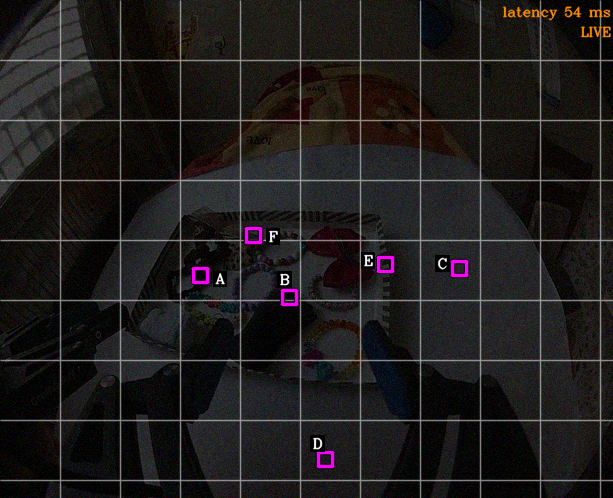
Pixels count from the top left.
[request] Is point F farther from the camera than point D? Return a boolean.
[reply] True
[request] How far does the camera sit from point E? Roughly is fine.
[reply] 11 inches.
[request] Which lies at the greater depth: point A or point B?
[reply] Point A.
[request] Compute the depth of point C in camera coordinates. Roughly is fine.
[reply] 11 inches.
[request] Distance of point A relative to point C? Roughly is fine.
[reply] 15 inches.
